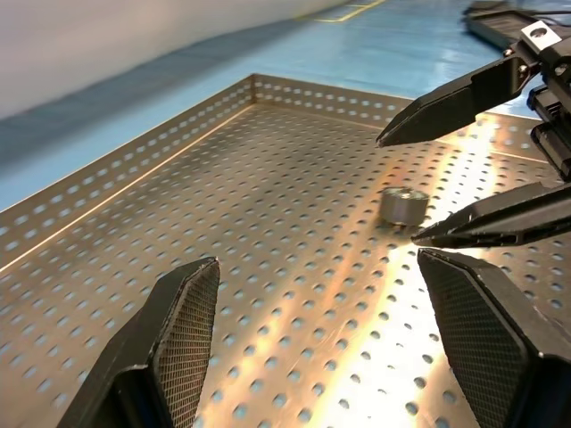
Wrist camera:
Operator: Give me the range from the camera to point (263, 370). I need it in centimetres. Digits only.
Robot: 19.5
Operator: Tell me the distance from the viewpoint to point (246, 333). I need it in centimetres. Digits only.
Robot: 21.2
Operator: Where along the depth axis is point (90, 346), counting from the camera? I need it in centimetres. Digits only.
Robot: 21.0
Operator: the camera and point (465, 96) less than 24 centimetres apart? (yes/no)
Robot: Yes
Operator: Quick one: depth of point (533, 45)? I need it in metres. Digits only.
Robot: 0.167
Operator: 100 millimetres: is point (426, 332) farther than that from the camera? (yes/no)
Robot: Yes
